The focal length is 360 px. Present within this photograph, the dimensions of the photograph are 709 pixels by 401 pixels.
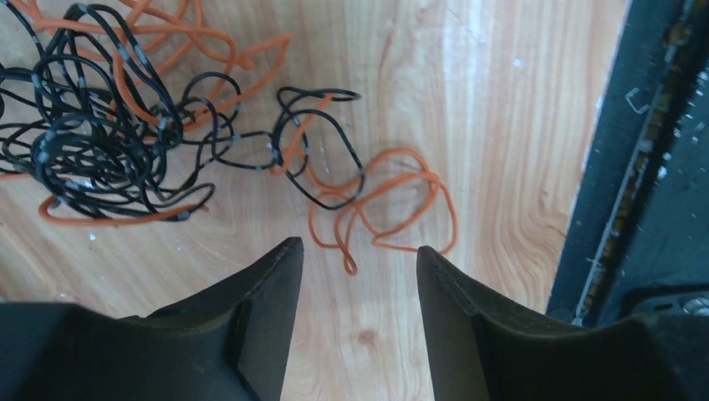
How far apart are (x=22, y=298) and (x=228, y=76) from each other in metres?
0.179

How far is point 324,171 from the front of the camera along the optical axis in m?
0.160

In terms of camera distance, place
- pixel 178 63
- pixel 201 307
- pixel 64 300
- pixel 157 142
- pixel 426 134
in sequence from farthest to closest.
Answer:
pixel 64 300, pixel 426 134, pixel 178 63, pixel 157 142, pixel 201 307

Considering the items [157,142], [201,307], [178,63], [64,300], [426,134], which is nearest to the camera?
[201,307]

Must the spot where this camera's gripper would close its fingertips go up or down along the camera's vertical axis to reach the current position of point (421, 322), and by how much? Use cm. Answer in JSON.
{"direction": "down", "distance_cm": 5.6}

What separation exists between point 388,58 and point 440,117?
33 millimetres

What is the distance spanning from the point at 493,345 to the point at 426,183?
0.369 feet

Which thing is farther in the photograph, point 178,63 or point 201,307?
point 178,63

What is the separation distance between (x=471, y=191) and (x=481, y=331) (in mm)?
113

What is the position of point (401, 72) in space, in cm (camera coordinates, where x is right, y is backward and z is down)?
(1.6, -13.7, -5.0)

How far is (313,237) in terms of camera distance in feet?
0.595

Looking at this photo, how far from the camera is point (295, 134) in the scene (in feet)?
0.488

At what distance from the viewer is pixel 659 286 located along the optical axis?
0.715 feet

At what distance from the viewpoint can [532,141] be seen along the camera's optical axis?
157 millimetres

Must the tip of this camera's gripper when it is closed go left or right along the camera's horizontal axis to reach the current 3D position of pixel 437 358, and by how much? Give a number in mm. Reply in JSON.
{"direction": "right", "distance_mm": 22}

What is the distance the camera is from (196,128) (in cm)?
14.1

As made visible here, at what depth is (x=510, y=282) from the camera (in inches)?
8.31

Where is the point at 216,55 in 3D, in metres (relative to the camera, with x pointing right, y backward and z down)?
(-0.052, -0.129, -0.053)

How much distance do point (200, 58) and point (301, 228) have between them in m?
0.086

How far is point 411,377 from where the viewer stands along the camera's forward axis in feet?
0.872

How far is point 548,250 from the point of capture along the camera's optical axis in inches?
7.77

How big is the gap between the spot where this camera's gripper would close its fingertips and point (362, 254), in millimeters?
42

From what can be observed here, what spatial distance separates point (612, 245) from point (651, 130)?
0.231 feet

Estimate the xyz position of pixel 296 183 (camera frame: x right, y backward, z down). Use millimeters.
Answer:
(-29, -162, -9)

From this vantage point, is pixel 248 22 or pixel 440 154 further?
pixel 440 154

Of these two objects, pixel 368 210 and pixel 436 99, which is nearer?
pixel 436 99

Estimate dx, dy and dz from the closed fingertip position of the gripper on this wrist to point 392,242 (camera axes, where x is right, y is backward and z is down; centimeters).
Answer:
(1.7, -3.8, 0.1)
